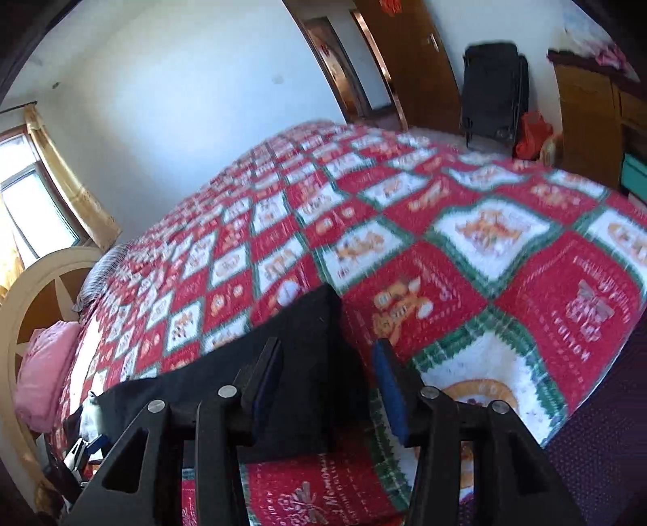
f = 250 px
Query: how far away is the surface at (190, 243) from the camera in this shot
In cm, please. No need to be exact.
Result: Maybe 62 cm.
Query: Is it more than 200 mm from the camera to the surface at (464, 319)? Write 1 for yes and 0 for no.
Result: 0
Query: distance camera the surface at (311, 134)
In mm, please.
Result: The surface at (311, 134) sits about 932 mm away.
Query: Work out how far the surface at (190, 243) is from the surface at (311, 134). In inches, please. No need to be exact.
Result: I'd say 27 in.
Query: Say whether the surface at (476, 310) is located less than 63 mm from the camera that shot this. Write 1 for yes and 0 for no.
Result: 0
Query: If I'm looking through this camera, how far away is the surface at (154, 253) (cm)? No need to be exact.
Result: Roughly 81 cm.
